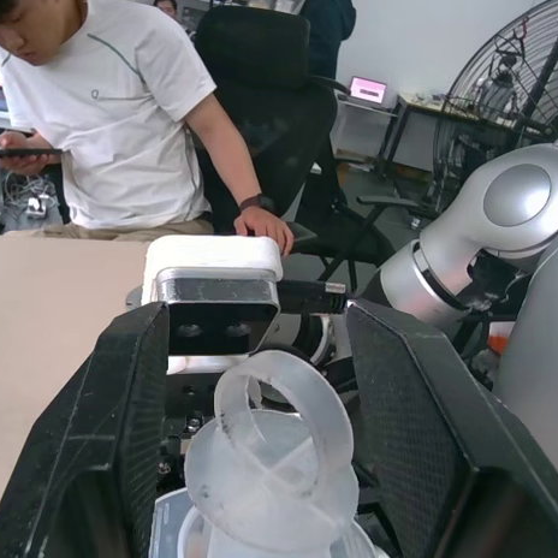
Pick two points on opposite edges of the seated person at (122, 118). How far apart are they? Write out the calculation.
Real span ≈ 44.2 cm
Edges: (17, 173), (210, 74)
Span in pixels = √((210 - 17)² + (173 - 74)²) = 217 px
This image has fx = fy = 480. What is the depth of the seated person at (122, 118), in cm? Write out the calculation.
Depth = focal length · real span / span in pixels = 480 · 44.2 / 217 = 97.8 cm
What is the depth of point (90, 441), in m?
0.061
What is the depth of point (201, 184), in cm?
110.8
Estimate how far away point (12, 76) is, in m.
1.027
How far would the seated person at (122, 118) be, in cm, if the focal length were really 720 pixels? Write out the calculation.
Depth = focal length · real span / span in pixels = 720 · 44.2 / 217 = 146.7 cm
